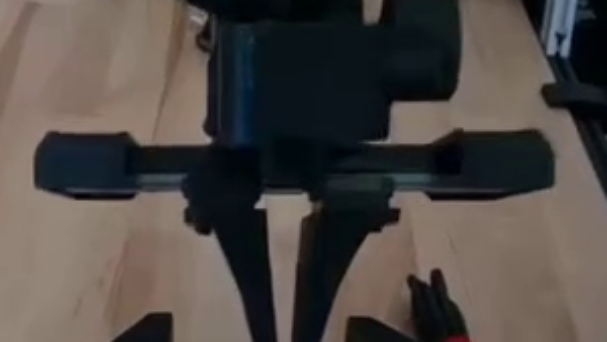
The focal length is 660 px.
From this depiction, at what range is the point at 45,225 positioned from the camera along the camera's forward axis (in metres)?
0.401

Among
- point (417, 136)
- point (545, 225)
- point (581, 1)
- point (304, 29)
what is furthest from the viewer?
point (581, 1)

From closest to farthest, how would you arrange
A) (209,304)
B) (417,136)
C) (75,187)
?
(75,187) → (209,304) → (417,136)

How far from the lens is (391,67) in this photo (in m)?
0.190

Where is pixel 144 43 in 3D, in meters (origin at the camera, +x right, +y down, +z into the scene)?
(-0.138, -0.110, 0.566)

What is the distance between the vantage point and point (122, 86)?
20.44 inches

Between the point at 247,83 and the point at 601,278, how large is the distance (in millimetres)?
352

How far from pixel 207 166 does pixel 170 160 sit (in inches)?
0.66

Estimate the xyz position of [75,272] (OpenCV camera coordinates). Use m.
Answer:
(-0.138, 0.061, 0.380)

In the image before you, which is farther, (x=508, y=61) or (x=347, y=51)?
(x=508, y=61)

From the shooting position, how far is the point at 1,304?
0.354m

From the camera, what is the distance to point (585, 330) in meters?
0.417

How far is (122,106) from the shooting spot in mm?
500

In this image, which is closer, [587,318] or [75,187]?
[75,187]

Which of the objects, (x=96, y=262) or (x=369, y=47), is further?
(x=96, y=262)

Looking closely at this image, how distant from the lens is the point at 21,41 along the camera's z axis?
1.774 feet

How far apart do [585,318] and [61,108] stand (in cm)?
38.9

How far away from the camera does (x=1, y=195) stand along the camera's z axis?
0.413 m

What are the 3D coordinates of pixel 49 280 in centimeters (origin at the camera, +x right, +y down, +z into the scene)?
(-15.2, 6.5, 37.2)

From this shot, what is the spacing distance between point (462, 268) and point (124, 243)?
21.8 cm

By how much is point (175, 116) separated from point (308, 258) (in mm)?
292

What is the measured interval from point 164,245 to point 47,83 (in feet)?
0.628

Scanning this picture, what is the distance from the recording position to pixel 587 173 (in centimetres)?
53.3
